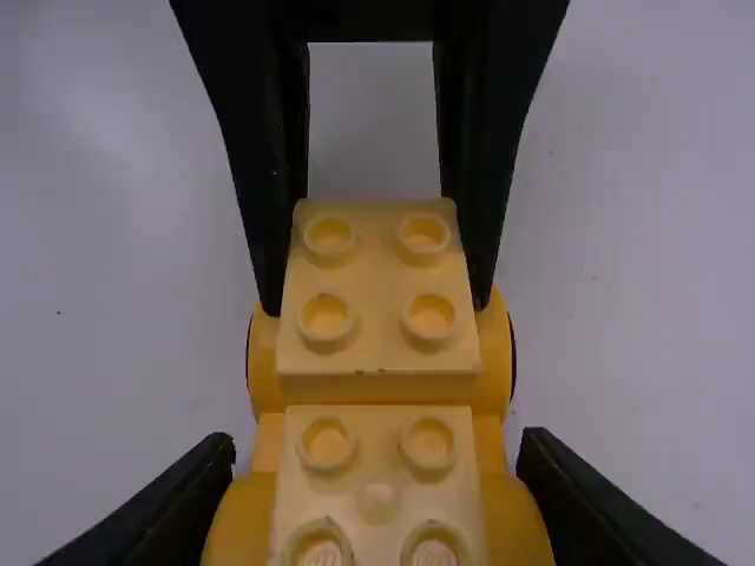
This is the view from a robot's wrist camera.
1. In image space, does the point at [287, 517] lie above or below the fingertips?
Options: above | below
below
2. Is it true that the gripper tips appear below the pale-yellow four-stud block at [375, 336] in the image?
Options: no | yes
yes
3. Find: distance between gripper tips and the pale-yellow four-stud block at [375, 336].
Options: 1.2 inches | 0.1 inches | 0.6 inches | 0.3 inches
1.2 inches
